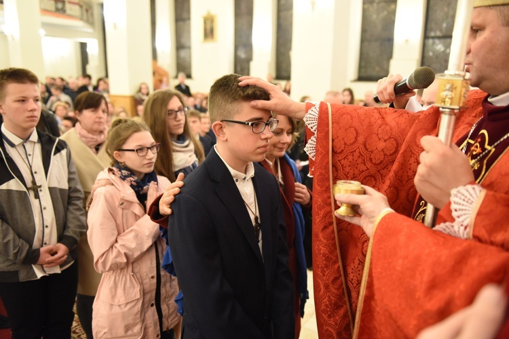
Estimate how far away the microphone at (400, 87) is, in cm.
146.4
